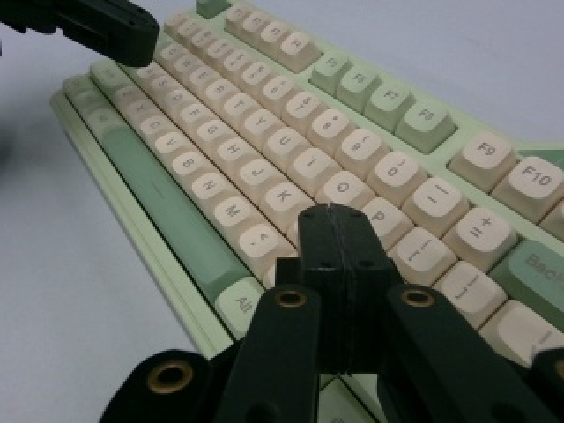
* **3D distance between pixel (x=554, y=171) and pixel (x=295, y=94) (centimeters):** 11.2
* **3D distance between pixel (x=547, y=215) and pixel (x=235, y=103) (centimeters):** 14.2
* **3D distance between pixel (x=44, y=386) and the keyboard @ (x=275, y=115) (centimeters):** 15.2
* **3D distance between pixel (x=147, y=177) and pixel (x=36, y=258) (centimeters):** 7.8
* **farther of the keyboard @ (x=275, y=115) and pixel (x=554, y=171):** keyboard @ (x=275, y=115)
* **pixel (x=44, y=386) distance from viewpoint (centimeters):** 15.6
